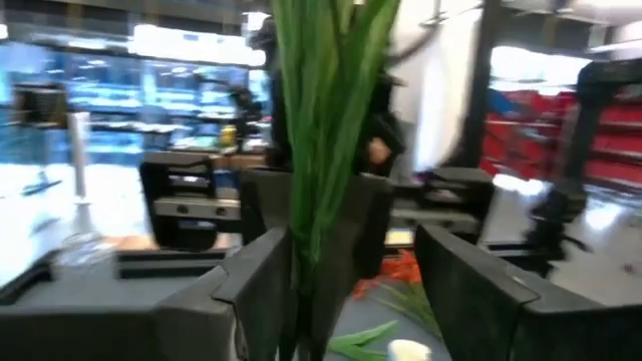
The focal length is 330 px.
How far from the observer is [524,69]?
460.8cm

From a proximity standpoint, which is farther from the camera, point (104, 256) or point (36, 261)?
point (36, 261)

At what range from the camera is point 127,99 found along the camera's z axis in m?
3.973

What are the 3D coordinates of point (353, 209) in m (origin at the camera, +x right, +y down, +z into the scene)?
(0.013, 0.011, 0.142)

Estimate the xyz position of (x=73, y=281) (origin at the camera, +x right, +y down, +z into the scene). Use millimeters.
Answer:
(-260, 101, 333)

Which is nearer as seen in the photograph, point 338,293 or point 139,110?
point 338,293

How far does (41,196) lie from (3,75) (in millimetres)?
1525

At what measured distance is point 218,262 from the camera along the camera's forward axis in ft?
1.871

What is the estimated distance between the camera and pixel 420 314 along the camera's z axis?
1.520ft

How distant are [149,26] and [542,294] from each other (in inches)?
191.01

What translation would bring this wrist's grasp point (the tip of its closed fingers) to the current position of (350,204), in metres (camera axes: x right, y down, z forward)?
(0.001, -0.010, 0.033)

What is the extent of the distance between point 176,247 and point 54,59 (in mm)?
4952

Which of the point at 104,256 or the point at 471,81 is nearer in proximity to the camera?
the point at 104,256

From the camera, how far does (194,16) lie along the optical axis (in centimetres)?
402.0

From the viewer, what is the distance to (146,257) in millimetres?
571

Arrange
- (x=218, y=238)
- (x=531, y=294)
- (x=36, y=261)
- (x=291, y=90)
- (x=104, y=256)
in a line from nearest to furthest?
(x=531, y=294) → (x=291, y=90) → (x=218, y=238) → (x=104, y=256) → (x=36, y=261)

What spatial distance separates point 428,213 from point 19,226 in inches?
142.16

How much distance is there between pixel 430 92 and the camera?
4.389 meters

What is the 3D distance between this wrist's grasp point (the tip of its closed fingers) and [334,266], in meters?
0.024

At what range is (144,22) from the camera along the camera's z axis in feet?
12.869

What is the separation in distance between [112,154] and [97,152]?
16.4 centimetres

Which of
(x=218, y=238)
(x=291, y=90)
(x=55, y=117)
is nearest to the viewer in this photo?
(x=291, y=90)

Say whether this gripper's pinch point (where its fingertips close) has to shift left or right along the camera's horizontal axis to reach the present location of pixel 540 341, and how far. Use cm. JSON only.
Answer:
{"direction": "right", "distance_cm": 2.5}

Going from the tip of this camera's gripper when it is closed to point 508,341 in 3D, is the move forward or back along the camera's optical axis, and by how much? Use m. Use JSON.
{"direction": "back", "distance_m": 0.049}

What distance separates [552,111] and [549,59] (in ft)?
3.327

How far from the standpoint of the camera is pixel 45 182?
356.5cm

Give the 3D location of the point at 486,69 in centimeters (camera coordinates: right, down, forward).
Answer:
(28.9, -20.4, 57.6)
